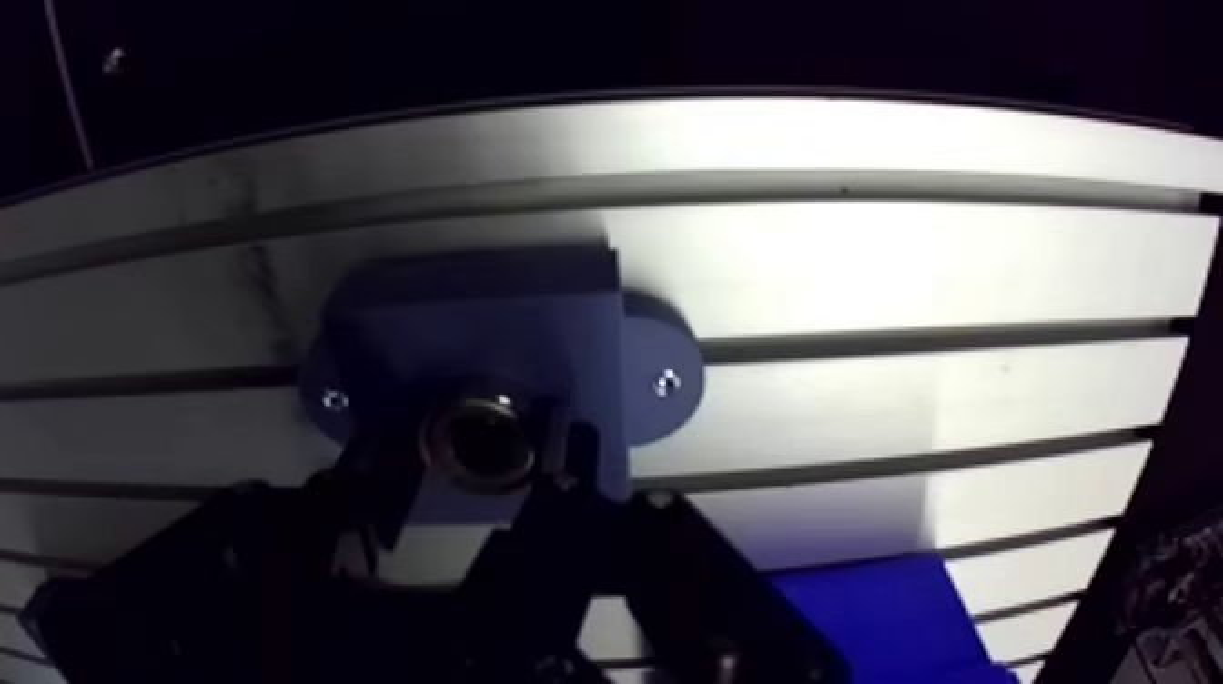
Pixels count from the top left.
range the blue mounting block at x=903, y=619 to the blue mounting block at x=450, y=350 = 182 millimetres
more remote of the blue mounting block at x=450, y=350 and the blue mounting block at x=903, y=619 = the blue mounting block at x=903, y=619
